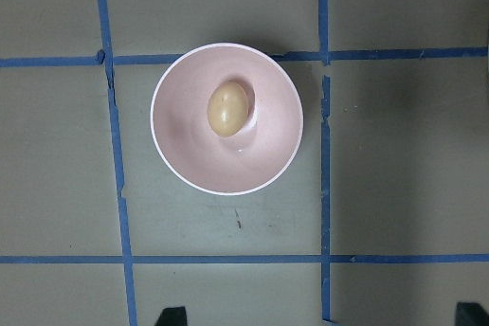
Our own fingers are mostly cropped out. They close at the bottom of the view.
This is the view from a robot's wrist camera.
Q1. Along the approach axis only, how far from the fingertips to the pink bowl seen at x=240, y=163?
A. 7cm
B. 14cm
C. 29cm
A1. C

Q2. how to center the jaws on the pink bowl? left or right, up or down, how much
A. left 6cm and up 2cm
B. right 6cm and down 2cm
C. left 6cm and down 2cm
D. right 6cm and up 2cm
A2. A

